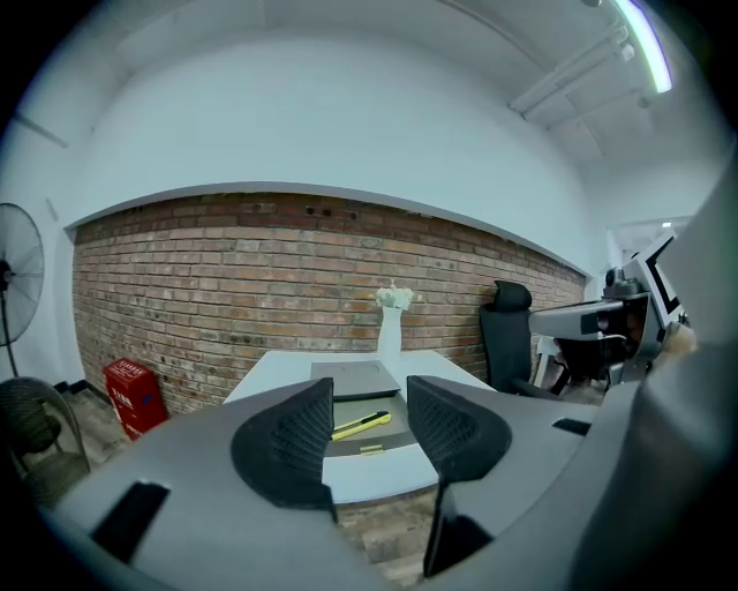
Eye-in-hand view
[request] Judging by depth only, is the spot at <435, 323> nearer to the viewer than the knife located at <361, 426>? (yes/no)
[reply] No.
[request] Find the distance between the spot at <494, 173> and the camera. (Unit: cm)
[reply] About 72.1 centimetres.
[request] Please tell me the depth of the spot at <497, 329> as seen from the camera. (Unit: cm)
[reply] About 78.1 centimetres.
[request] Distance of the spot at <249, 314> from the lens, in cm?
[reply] About 64.5 centimetres.
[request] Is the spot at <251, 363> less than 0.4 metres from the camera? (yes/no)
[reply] No.
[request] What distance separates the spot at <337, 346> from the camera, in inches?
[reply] About 29.0 inches.
